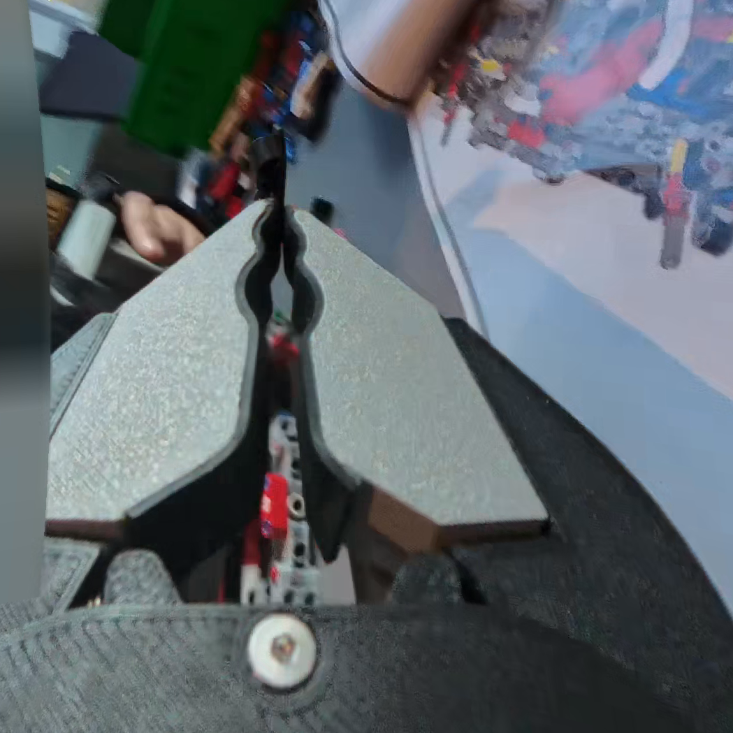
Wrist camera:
- how far is the spot at (86, 310) from the spot at (197, 428) in real life
Answer in cm.
= 20.6
- Guess how far the spot at (414, 121) is from the lens. Answer in cm.
= 22.0
- Please tell me the depth of the spot at (197, 428) as seen from the camera. Answer in cm.
= 7.6
- what depth is the spot at (86, 310) at
Answer in cm.
= 24.7
- How far is the spot at (293, 465) to the spot at (204, 346)? Answer in cm.
= 15.9
- What distance separates the spot at (636, 103) from the spot at (243, 469)? Answer in cm.
= 12.4
- The spot at (293, 465) and the spot at (636, 103): which is further from the camera?
= spot at (293, 465)
- What's the z-distance of the spot at (243, 469) from the camera? Answer in cm.
= 7.8
